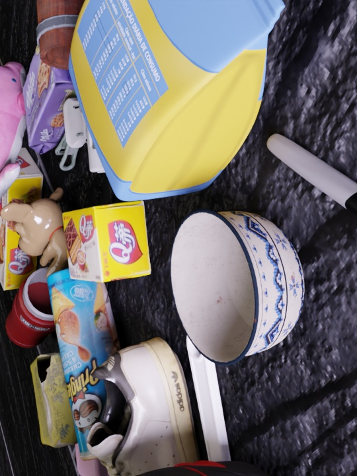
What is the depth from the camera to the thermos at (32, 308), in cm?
95.6
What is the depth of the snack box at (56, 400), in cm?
83.6
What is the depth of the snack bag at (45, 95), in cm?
79.5
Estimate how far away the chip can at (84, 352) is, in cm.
75.5
